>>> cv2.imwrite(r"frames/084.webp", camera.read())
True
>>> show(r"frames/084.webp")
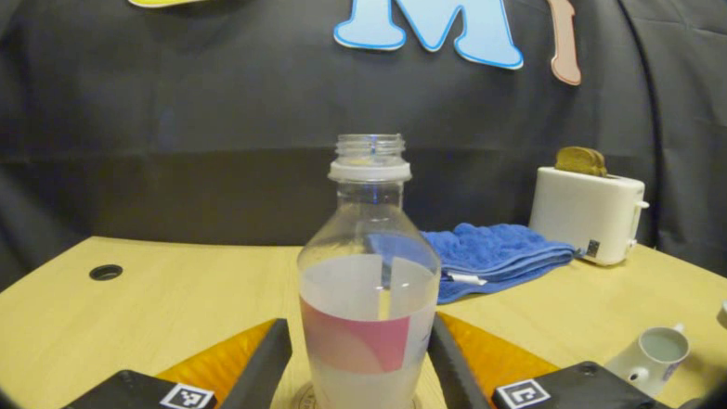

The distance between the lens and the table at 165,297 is 297 mm.
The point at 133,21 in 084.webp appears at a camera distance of 306 mm.
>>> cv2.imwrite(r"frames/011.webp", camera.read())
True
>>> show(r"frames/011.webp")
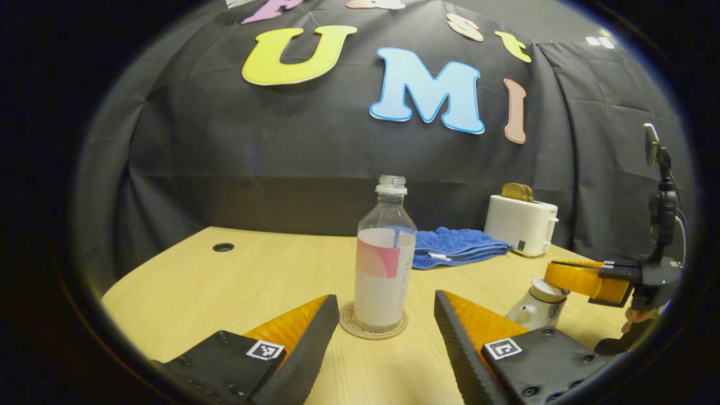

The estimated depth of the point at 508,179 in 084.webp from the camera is 557 mm.
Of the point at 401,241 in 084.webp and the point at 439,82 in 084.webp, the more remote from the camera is the point at 439,82 in 084.webp.
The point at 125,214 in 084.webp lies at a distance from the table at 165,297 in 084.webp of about 234 mm.
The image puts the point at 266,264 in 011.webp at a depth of 392 mm.
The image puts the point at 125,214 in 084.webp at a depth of 405 mm.
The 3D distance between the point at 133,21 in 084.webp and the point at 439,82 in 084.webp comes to 585 mm.
